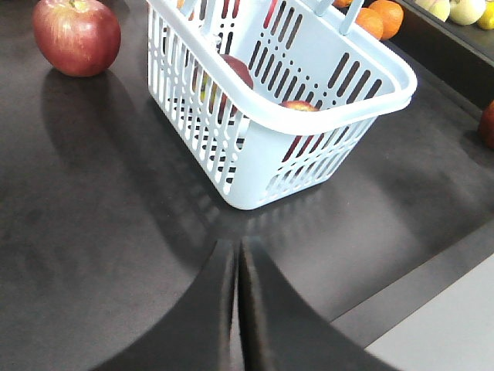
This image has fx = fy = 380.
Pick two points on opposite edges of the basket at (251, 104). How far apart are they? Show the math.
True span ≈ 26.3 cm
Opposite edges: (158, 104), (407, 104)
Apparent span = 407 - 158 = 249 px
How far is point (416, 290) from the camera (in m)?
0.376
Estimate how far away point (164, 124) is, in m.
0.456
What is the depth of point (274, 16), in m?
0.481
